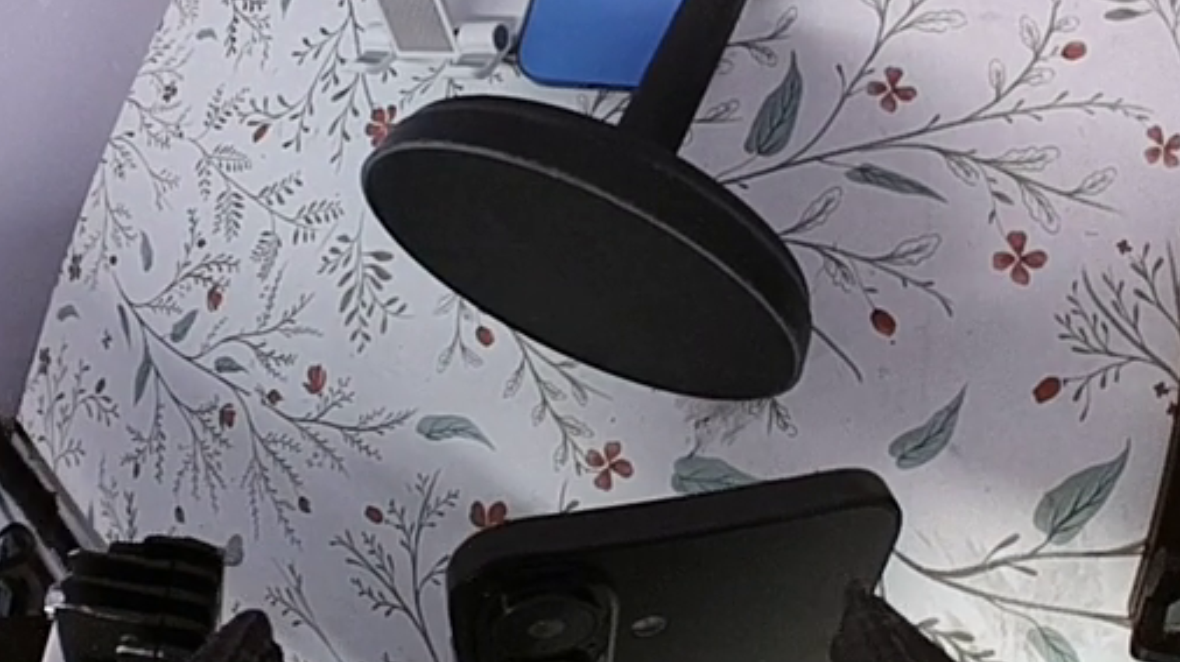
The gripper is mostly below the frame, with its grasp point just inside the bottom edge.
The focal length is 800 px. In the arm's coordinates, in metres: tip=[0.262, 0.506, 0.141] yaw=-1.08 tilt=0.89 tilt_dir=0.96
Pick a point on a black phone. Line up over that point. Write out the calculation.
Black phone: at (642, 644)
Spot straight below the gripper: (605, 635)
Offset right in the picture: about 0.002 m
Offset up in the picture: about -0.003 m
Picture right, in the arm's axes = (cos(yaw), sin(yaw)) = (cos(-1.08), sin(-1.08)) = (0.471, -0.882)
Picture up, in the arm's axes = (-sin(yaw), cos(yaw)) = (0.882, 0.471)
Move = offset right * picture right + offset up * picture up = 0.002 * (0.471, -0.882) + (-0.003) * (0.882, 0.471) = (-0.002, -0.003) m
New position = tip + move = (0.262, 0.506) + (-0.002, -0.003) = (0.260, 0.503) m
Length of the move = sqrt((-0.002)^2 + (-0.003)^2) = 0.004 m
Lined up to begin with (within 0.02 m)? 0.004 < 0.02, so yes
